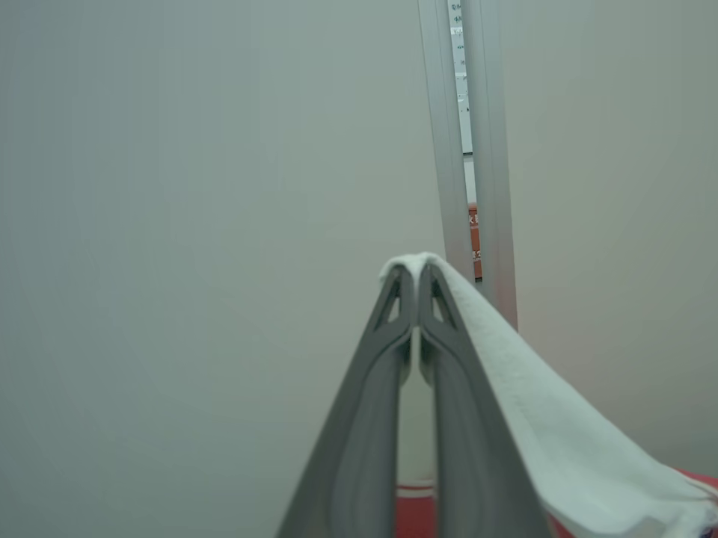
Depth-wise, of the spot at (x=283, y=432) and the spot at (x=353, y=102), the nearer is the spot at (x=353, y=102).
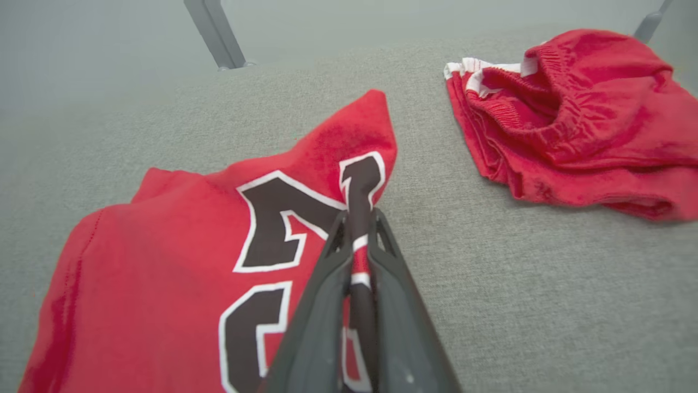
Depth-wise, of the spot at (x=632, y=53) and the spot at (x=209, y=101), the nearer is the spot at (x=632, y=53).
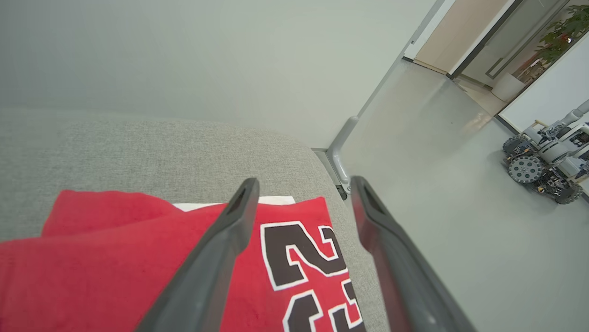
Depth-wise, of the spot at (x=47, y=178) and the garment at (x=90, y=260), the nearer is the garment at (x=90, y=260).
